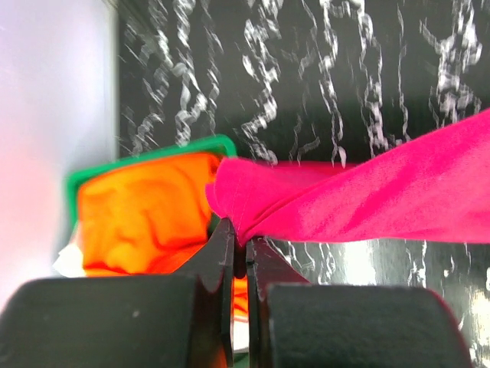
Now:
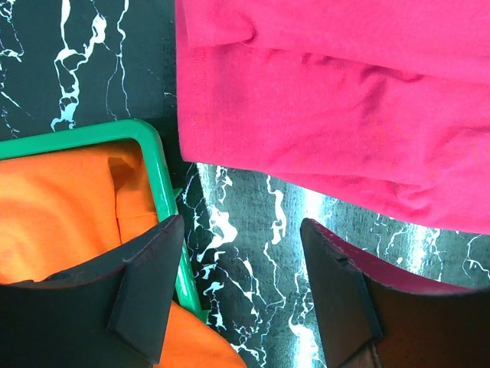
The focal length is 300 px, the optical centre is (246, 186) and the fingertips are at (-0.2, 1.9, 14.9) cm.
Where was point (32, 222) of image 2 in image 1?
[168, 190]
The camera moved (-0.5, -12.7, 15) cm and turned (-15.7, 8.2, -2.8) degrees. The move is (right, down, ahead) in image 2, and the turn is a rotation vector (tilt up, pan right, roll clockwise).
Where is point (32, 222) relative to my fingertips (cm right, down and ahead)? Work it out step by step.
Match in image 1: (168, 190)
Lens distortion: small
With the camera's turn undone = (168, 190) rotated by (15.7, -8.2, 2.8) degrees = (118, 99)
Parallax in y = 99 − 222 = -123 px
Pixels from centre = 99 − 186 = -87 px
Depth = (focal length × move down − pixels from centre × move ahead) ÷ parallax = (300 × (-12.7) − (-87) × 15) ÷ (-123) = (-3810 − (-1305)) ÷ (-123) = -2505 ÷ (-123) = 20.4 cm
Right of the camera ≈ -14.8 cm
Down from the camera ≈ 2.5 cm
From the fingertips = (right, down, depth) − fingertips = (-14.8, 2.5, 20.4) − (-0.2, 1.9, 14.9) = (-14.6, 0.6, 5.5) cm
Is that point where the fingertips would close? no
